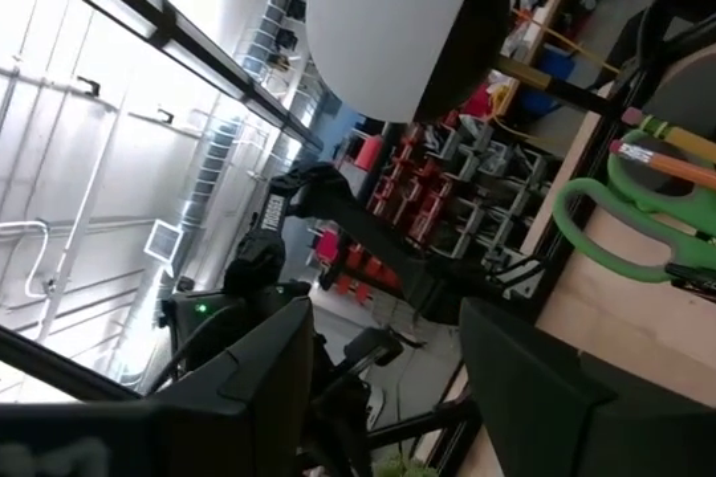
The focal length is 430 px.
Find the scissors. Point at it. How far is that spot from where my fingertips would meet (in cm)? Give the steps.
Where the fingertips would meet: at (386, 314), depth ≈ 10.9 cm
Scissors: at (629, 200), depth ≈ 22.4 cm
Ahead = object depth − fingertip depth = 22.4 − 10.9 = 11.5 cm
Right of the fingertips ≈ 13.9 cm
Down from the fingertips ≈ -4.0 cm
Straight-line distance = √(ahead² + right² + down²) = √(11.5² + 13.9² + (-4.0)²) = 18.5 cm
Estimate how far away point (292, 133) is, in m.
4.79
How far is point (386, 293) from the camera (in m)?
2.62
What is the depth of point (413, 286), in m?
0.59
